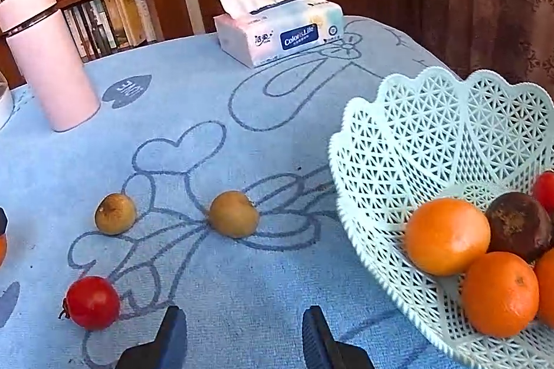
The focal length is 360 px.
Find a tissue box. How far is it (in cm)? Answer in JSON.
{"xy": [292, 27], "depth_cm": 34.5}
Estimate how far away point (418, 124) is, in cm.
20.6
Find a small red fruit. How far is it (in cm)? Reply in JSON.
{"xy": [92, 303], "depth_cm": 17.1}
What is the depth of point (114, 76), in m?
0.425
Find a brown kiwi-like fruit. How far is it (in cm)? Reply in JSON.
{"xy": [233, 216], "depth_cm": 19.7}
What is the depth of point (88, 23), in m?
1.094
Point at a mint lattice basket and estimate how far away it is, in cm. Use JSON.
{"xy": [475, 138], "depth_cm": 20.5}
